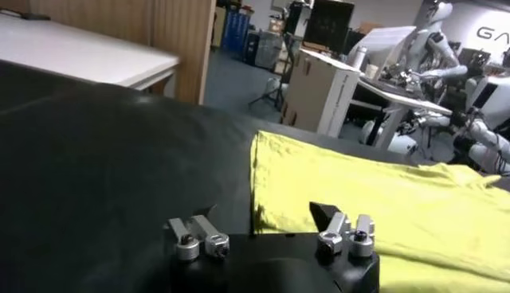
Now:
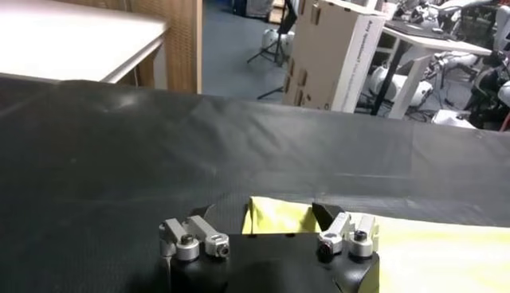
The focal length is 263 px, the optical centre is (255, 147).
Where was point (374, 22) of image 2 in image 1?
[350, 76]
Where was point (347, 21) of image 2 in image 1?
[328, 74]
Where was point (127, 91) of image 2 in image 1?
[143, 95]
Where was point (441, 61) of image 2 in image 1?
[419, 119]
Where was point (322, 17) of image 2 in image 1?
[311, 69]
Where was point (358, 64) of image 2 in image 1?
[337, 108]
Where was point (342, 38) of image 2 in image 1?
[324, 87]
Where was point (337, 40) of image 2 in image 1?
[321, 88]
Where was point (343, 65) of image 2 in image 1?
[324, 108]
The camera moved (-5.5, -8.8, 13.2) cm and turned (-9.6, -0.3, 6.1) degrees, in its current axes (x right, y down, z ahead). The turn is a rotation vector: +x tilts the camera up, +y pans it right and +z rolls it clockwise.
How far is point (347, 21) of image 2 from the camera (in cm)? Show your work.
Same point in image 1: (328, 74)
Lens distortion: small
With the camera's turn undone = (328, 74) rotated by (9.6, 0.3, -6.1) degrees = (323, 15)
Disparity in x = 323 − 347 = -24 px
Pixels from centre = 323 − 255 = 68 px
Depth = (focal length × move right − pixels from centre × move ahead) ÷ disparity = (263 × (-5.5) − 68 × 13.2) ÷ (-24) = (-1446.5 − 897.6) ÷ (-24) = -2344.1 ÷ (-24) = 97.7 cm
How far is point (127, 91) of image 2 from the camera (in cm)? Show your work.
Same point in image 1: (143, 95)
Lens distortion: small
With the camera's turn undone = (143, 95) rotated by (9.6, 0.3, -6.1) degrees = (132, 60)
Disparity in y = 60 − 91 = -31 px
Pixels from centre = 60 − 147 = -87 px
Depth = (focal length × move down − pixels from centre × move ahead) ÷ disparity = (263 × (-8.8) − (-87) × 13.2) ÷ (-31) = (-2314.4 − (-1148.4)) ÷ (-31) = -1166 ÷ (-31) = 37.6 cm
